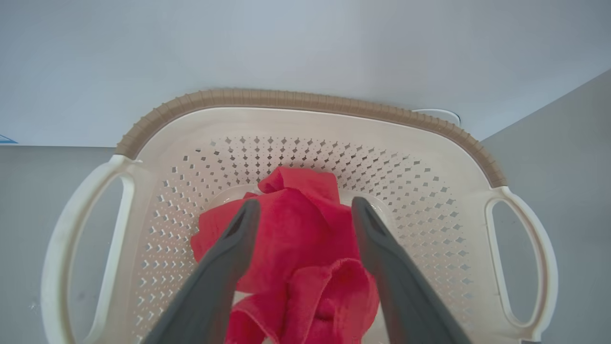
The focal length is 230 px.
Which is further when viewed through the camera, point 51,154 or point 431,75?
point 51,154

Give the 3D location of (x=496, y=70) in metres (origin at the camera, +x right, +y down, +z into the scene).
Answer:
(0.157, -0.094, 0.184)

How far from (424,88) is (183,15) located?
0.19 meters

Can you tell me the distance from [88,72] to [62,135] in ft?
0.44

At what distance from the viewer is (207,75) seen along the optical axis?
0.573ft

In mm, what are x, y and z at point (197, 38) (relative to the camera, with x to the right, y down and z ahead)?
(-69, -93, 144)

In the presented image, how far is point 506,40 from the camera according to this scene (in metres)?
0.15

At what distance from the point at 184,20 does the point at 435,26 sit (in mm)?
154

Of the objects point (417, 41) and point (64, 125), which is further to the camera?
point (64, 125)

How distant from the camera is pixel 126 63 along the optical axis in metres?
0.16

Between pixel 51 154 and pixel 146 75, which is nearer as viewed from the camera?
pixel 146 75

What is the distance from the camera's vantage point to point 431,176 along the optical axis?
207mm

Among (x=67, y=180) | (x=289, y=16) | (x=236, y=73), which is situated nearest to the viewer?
(x=289, y=16)

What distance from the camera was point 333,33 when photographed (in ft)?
0.48

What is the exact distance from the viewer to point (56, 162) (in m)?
0.26

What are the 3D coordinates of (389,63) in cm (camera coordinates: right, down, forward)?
(6.3, -9.2, 17.3)

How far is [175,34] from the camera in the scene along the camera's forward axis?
14.0 centimetres

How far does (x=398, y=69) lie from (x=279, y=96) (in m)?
0.10

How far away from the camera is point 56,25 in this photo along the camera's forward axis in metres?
0.12

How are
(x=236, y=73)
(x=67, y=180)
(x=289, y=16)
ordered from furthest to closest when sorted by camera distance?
1. (x=67, y=180)
2. (x=236, y=73)
3. (x=289, y=16)

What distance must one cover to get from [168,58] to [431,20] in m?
0.17

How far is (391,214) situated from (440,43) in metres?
0.16

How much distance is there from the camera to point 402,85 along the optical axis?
7.83 inches
